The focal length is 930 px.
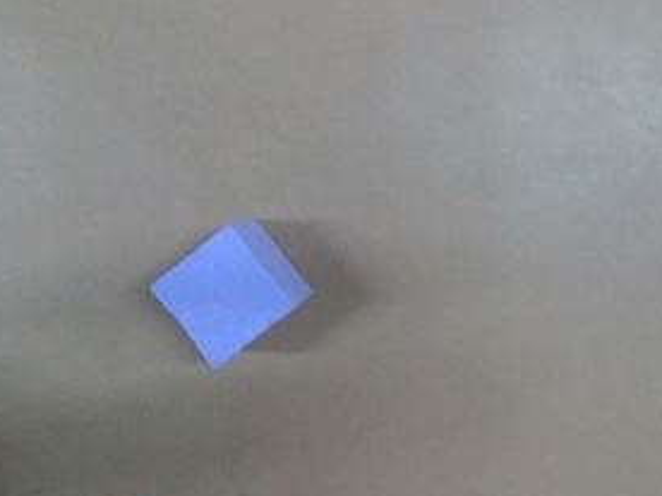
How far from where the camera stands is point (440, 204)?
568 millimetres

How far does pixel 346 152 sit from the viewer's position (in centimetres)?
57.4

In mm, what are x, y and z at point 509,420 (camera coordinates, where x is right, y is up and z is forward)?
(111, -106, 572)

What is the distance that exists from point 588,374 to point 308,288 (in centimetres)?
17.9

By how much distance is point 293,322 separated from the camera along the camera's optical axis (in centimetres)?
58.6

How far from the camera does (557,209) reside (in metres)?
0.56

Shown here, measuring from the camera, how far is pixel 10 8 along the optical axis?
596mm

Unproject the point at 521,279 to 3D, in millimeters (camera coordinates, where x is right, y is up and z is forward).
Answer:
(118, -19, 564)

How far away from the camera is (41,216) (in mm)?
603

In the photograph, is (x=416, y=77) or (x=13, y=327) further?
(x=13, y=327)

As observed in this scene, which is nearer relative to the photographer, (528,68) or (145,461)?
(528,68)

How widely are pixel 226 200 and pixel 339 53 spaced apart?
0.11 m

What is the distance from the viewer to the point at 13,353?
2.008 ft

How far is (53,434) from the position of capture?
61.2cm

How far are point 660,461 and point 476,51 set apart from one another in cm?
27.8

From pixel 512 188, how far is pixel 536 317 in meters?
0.08

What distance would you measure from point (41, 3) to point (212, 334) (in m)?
0.24

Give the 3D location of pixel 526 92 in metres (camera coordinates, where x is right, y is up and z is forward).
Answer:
(0.120, 0.096, 0.555)

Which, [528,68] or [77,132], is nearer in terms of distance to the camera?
[528,68]

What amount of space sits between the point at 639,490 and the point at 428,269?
189mm

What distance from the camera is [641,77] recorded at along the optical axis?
544mm
